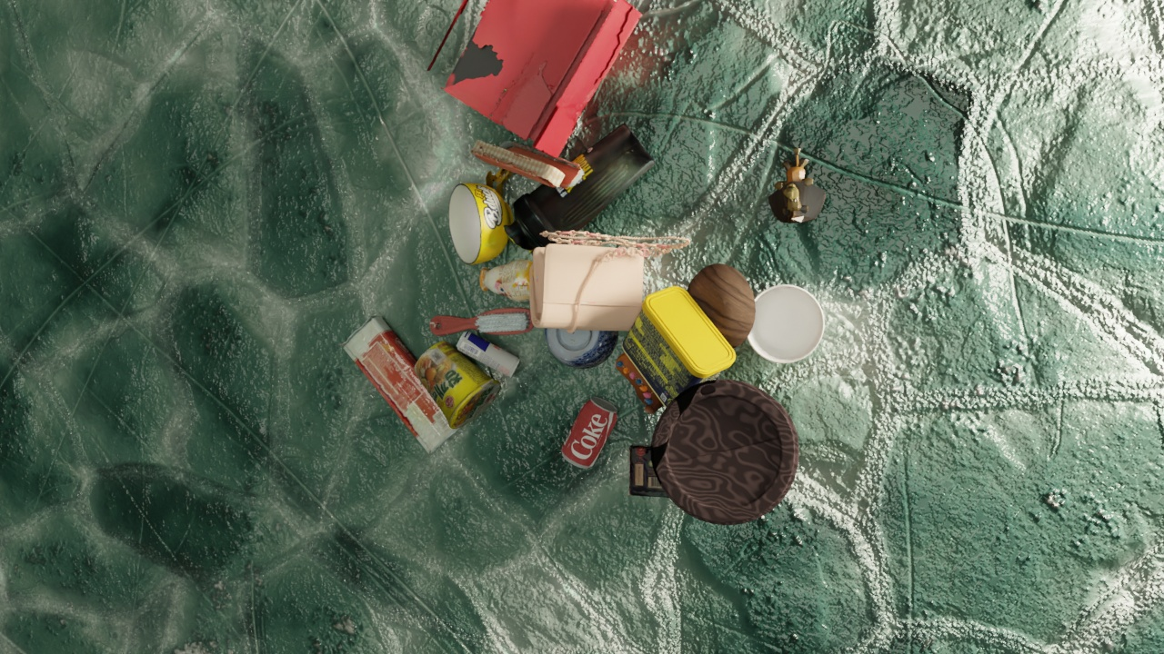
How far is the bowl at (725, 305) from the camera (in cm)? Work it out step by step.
Edges: (694, 276), (746, 340)
Actual size parallel to the image plane ≈ 11.2 cm
Size in the image = √((746 - 694)² + (340 - 276)²) = 82 px
Focal length ≈ 830 px
Distance = focal length × actual size / size in the image = 830 × 11.2 / 82 = 113.4 cm
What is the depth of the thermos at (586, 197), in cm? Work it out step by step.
Edges: (512, 240), (644, 147)
Actual size parallel to the image plane ≈ 22.6 cm
Size in the image = √((644 - 512)² + (240 - 147)²) = 161 px
Distance = focal length × actual size / size in the image = 830 × 22.6 / 161 = 116.5 cm
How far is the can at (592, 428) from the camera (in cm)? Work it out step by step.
Edges: (606, 400), (573, 465)
Actual size parallel to the image plane ≈ 10.6 cm
Size in the image = √((606 - 573)² + (465 - 400)²) = 73 px
Distance = focal length × actual size / size in the image = 830 × 10.6 / 73 = 120.5 cm
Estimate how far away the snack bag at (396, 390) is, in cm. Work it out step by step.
Edges: (359, 328), (448, 438)
Actual size parallel to the image plane ≈ 22.1 cm
Size in the image = √((448 - 359)² + (438 - 328)²) = 141 px
Distance = focal length × actual size / size in the image = 830 × 22.1 / 141 = 130.1 cm
